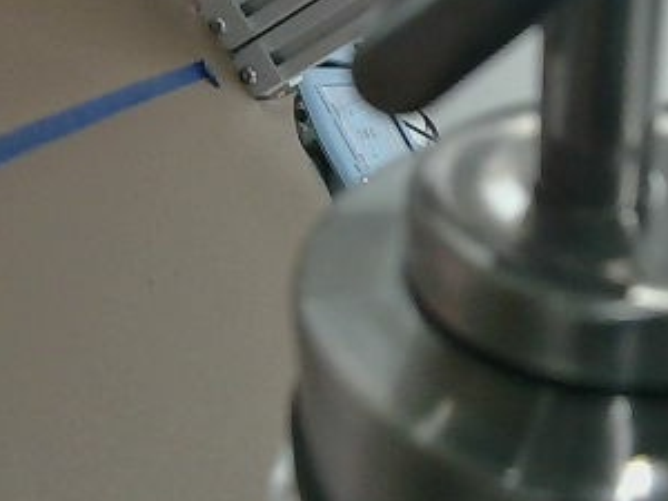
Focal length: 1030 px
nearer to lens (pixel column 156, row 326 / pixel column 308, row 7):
Pixel column 156, row 326.
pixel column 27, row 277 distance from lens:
38 centimetres.
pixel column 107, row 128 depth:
47 centimetres.
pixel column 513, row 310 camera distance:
13 centimetres.
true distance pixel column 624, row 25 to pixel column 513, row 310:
4 centimetres.
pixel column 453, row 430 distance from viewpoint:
12 centimetres.
